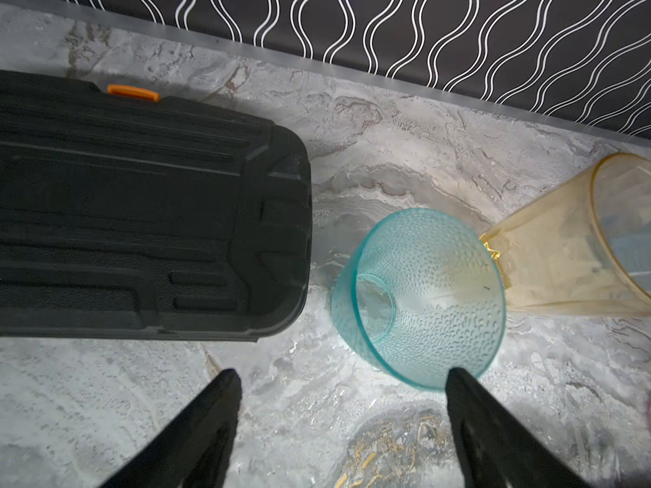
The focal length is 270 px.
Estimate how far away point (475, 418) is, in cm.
8.3
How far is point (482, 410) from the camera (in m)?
0.079
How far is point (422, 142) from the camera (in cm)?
30.7
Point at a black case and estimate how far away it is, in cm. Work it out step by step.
Position in the image: (136, 209)
Edges: (131, 338), (137, 99)
Size in pixels = √((137 − 131)² + (338 − 99)²) = 239 px
Real size ≈ 13.7 cm
Distance from the camera = focal length × real size ÷ size in pixels = 270 × 13.7 ÷ 239 = 15.5 cm
